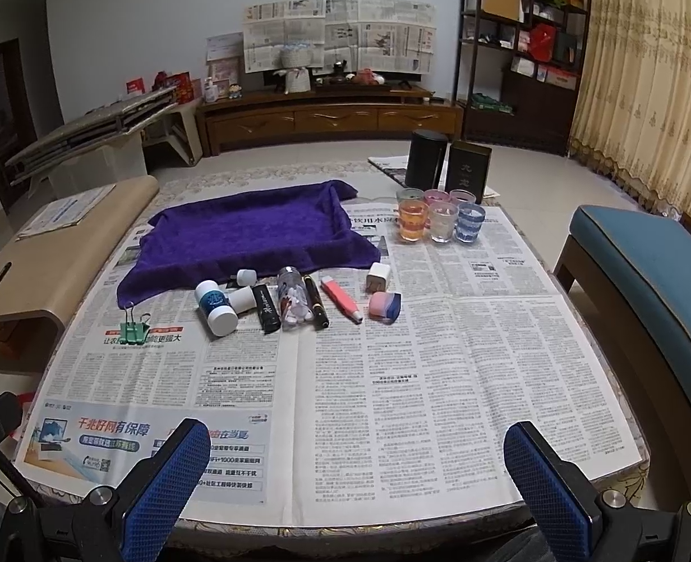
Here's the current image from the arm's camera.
the purple towel located at (x=250, y=233) observed depth - 0.6 metres
pixel (x=128, y=316) depth (from camera) - 0.4 metres
pixel (x=196, y=174) distance to camera - 2.0 metres
pixel (x=598, y=160) rearward offset from pixel (x=196, y=323) - 1.6 metres
